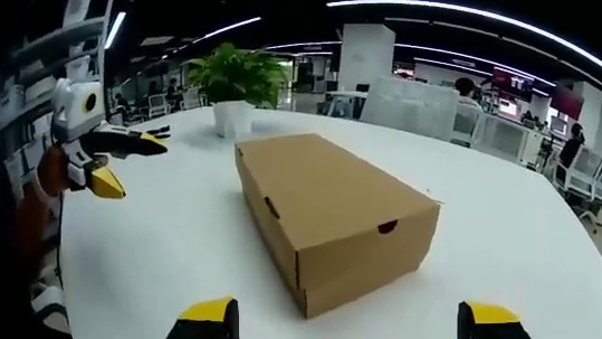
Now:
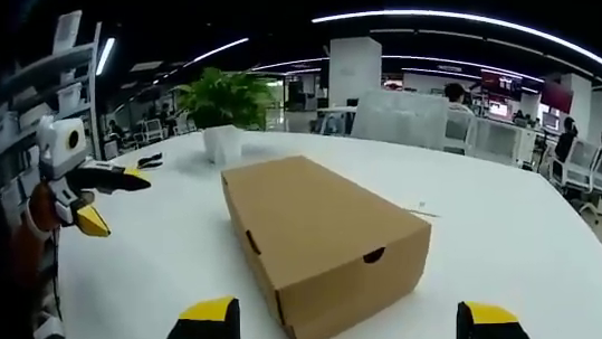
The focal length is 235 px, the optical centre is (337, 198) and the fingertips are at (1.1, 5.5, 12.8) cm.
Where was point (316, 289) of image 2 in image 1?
[331, 255]
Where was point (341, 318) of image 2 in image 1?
[349, 287]
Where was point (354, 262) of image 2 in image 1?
[370, 231]
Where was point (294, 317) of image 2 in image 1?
[306, 281]
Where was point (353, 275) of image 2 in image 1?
[367, 244]
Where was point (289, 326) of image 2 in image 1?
[303, 289]
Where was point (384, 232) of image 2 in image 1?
[396, 207]
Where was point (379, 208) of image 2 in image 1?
[391, 187]
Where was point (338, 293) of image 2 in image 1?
[352, 260]
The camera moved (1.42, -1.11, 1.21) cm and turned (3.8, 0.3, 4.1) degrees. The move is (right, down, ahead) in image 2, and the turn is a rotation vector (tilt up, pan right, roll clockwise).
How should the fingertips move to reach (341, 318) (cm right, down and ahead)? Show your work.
In image 1: (349, 287)
Lens distortion: too large to triangulate
Depth by eye ≈ 19.1 cm
Right of the camera ≈ 0.4 cm
Down from the camera ≈ 10.7 cm
From the fingertips = (right, down, depth) − fingertips = (0.4, 10.7, 19.1) − (1.1, 5.5, 12.8) = (-0.7, 5.2, 6.3) cm
Between the fingers? no
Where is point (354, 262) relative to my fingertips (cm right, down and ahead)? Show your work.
In image 1: (370, 231)
Lens distortion: small
With the camera's turn undone = (370, 231) rotated by (-3.8, -0.3, -4.1) degrees = (372, 245)
Shift in x = 372 − 354 = 18 px
Pixels from centre = 372 − 337 = 35 px
Depth = (focal length × move right − pixels from centre × move ahead) / shift = (235 × 1.42 − 35 × 1.21) / 18 = (333.7 − 42.35) / 18 = 291.35 / 18 = 16.2 cm
Right of the camera ≈ 1.2 cm
Down from the camera ≈ 4.6 cm
From the fingertips = (right, down, depth) − fingertips = (1.2, 4.6, 16.2) − (1.1, 5.5, 12.8) = (0.1, -0.9, 3.4) cm
Between the fingers? no
